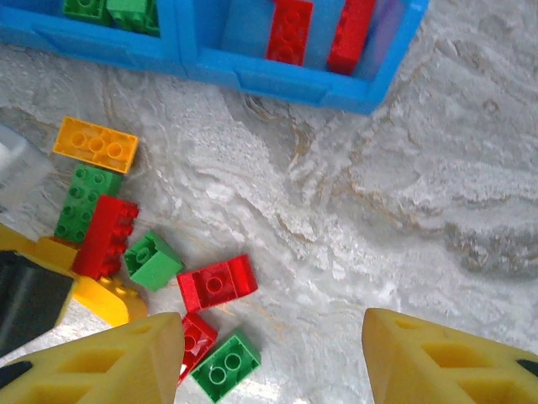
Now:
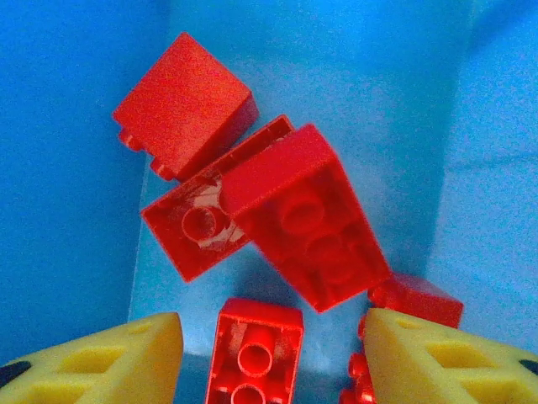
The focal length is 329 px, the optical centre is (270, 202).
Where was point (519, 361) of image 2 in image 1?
on the gripper
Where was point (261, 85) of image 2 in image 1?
out of view
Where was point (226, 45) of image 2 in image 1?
out of view
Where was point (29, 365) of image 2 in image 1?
on the gripper
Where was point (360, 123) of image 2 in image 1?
out of view
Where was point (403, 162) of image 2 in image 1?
out of view
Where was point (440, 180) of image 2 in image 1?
out of view
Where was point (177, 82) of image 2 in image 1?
out of view
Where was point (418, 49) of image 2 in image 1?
out of view
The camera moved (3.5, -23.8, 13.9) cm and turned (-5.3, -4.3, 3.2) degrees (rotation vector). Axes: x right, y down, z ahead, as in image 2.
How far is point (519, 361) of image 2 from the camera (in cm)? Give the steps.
Same point in image 1: it moves with the camera, so can't triangulate
Estimated depth ≈ 6.2 cm
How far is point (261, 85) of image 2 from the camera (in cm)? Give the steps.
Same point in image 1: out of view, so can't triangulate
Estimated depth ≈ 13.9 cm
